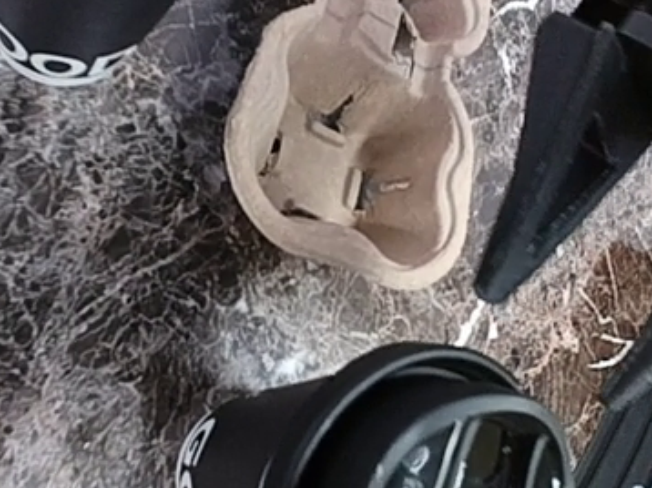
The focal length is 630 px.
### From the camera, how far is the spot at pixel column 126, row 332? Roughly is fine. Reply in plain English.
The camera is separated from the spot at pixel column 126, row 332 by 21 cm.

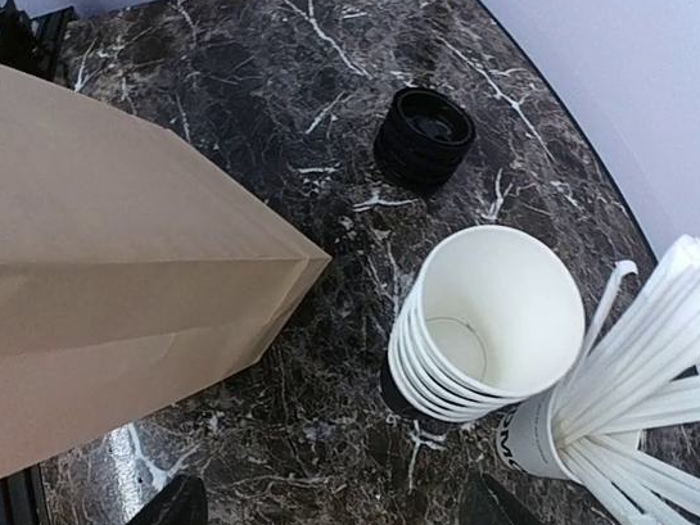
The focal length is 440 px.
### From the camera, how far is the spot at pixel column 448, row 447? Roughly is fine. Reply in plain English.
The camera is separated from the spot at pixel column 448, row 447 by 35 cm.

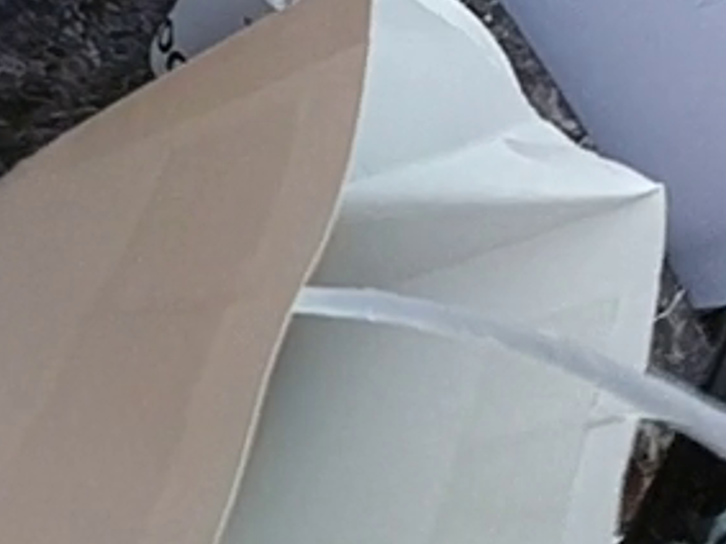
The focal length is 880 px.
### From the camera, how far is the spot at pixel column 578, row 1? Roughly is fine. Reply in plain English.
The camera is separated from the spot at pixel column 578, row 1 by 80 cm.

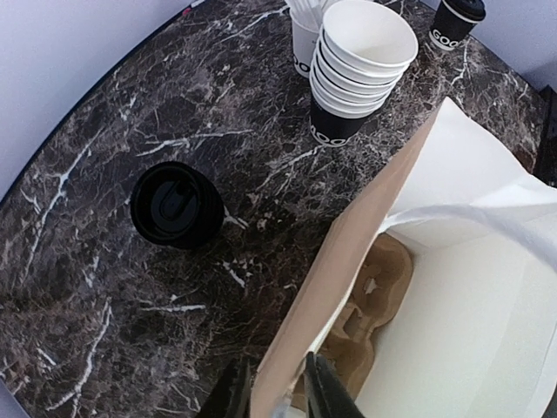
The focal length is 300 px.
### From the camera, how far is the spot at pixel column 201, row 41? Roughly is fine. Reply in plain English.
The camera is separated from the spot at pixel column 201, row 41 by 45 cm.

